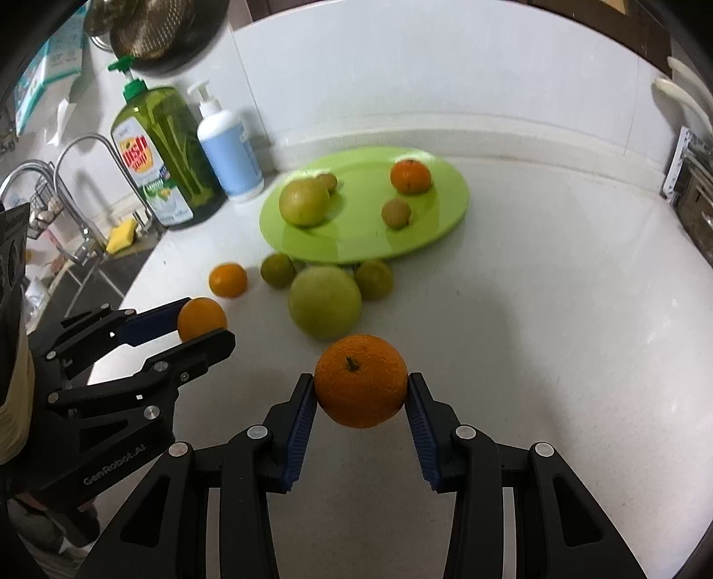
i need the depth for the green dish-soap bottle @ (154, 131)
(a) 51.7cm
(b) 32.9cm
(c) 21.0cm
(c)
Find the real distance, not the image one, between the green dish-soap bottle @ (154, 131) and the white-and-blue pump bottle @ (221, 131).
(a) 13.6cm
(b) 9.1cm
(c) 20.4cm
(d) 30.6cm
(b)
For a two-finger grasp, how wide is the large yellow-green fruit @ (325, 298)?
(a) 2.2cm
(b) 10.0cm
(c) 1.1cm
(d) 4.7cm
(d)
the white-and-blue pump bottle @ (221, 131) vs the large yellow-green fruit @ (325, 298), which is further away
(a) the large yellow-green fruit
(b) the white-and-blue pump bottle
(b)
